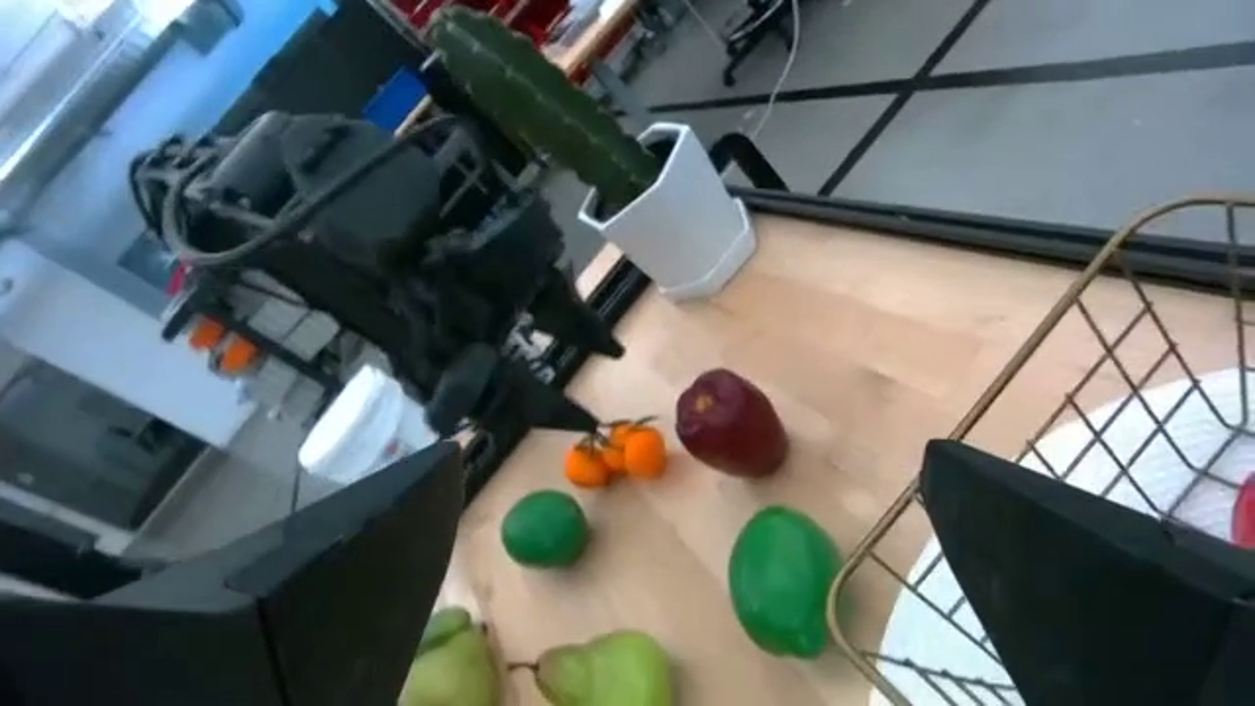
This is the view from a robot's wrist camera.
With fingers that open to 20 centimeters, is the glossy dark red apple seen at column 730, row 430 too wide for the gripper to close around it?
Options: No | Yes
No
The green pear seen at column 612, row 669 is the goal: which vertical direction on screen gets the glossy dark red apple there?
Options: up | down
down
